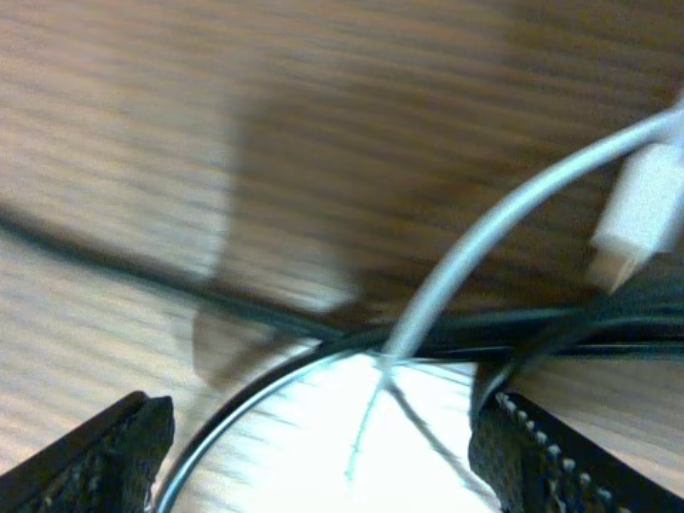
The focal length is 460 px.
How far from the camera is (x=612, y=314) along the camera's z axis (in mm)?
87

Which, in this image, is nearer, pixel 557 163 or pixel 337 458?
pixel 557 163

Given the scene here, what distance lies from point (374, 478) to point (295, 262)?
2.14 inches

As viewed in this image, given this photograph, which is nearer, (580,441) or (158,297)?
(580,441)

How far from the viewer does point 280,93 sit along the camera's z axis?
0.09 meters

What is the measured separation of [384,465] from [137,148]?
88mm

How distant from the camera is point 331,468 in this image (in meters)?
0.11

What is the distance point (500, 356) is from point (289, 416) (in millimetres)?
49

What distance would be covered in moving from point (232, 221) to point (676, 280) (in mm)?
84

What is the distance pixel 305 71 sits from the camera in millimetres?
84

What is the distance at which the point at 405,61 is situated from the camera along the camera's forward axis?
81 millimetres

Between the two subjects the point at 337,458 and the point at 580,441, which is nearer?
the point at 580,441

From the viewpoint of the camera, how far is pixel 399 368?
9.8 cm

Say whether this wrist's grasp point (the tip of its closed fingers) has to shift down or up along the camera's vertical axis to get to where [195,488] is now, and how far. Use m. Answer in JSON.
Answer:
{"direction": "down", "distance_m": 0.026}

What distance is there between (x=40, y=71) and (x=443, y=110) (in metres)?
0.08

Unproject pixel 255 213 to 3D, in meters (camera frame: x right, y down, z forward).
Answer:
(-0.018, -0.009, 0.094)

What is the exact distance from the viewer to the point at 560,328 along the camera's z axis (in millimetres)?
89

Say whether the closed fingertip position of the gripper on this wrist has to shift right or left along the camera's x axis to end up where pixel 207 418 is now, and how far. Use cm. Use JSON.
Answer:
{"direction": "left", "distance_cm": 2.8}

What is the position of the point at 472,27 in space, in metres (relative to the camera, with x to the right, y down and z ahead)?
(0.022, -0.038, 0.078)

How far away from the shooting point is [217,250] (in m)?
0.10

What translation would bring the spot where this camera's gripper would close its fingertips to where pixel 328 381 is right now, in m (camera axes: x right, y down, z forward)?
(0.002, -0.006, 0.007)

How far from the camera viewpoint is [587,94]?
0.08 metres

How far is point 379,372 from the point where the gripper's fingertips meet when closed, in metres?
0.02

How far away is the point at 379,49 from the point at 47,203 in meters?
0.08

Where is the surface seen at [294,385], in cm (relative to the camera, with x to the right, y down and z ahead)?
(-1.1, 2.9, 10.4)
